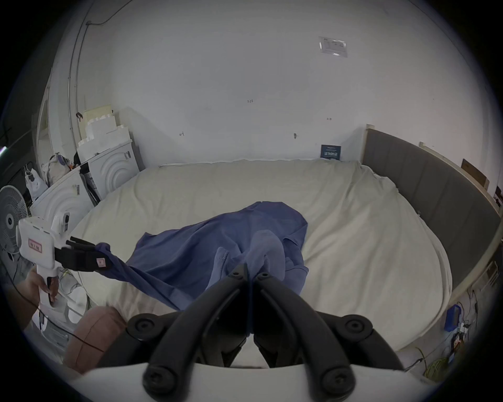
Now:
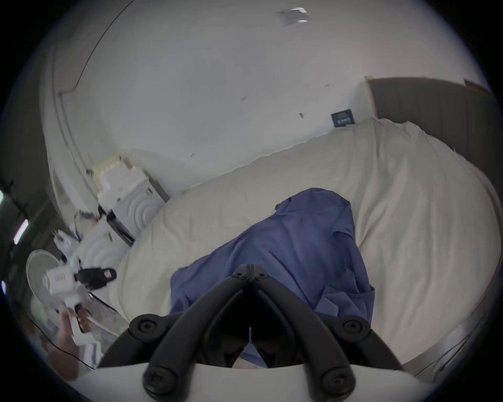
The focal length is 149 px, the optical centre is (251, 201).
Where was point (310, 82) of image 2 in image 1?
[315, 109]
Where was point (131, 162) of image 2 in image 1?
[121, 120]
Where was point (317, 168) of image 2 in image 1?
[290, 188]
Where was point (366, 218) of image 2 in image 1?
[316, 242]
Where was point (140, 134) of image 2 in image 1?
[140, 96]
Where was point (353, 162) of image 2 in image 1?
[323, 194]
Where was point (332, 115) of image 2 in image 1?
[322, 146]
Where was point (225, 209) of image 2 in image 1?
[198, 198]
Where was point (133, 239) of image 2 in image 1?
[99, 199]
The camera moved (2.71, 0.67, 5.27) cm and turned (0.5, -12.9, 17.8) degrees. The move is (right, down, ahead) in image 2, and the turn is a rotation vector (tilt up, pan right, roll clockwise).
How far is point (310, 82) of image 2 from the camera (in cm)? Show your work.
In image 1: (315, 109)
Lens distortion: too large to triangulate
Depth ≈ 78.2 cm
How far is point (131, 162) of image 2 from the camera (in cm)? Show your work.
In image 1: (121, 120)
Lens distortion: too large to triangulate
Depth ≈ 139.4 cm
